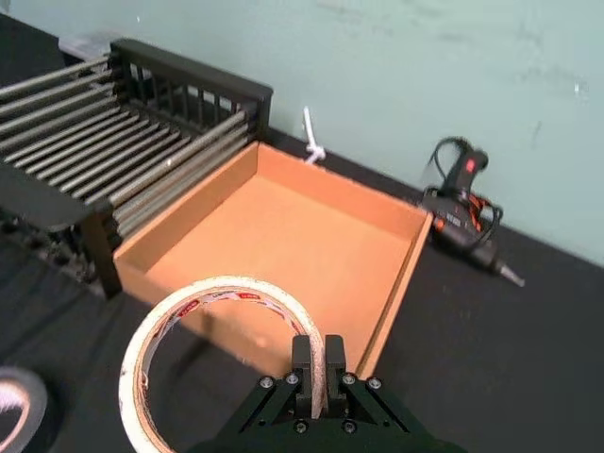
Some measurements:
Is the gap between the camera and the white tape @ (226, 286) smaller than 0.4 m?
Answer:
Yes
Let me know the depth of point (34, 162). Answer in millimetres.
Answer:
~383 mm
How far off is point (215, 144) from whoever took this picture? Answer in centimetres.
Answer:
~33.9 cm
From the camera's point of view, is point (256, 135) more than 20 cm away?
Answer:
Yes
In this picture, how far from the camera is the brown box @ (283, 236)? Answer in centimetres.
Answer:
~35.8 cm
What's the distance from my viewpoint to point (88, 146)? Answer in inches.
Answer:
~16.4 in
